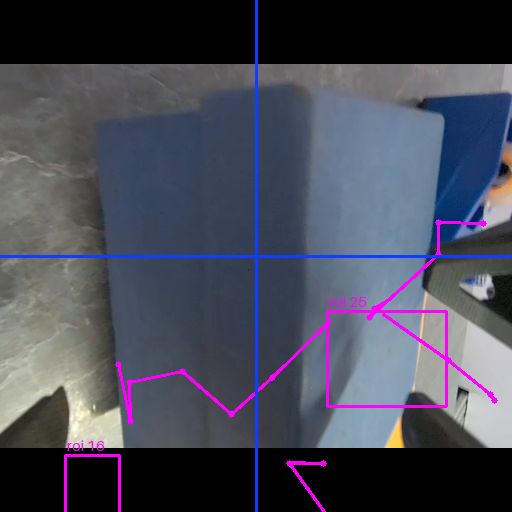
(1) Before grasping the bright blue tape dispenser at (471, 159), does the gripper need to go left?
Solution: no
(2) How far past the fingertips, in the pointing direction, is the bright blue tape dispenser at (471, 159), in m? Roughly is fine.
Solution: 0.20 metres
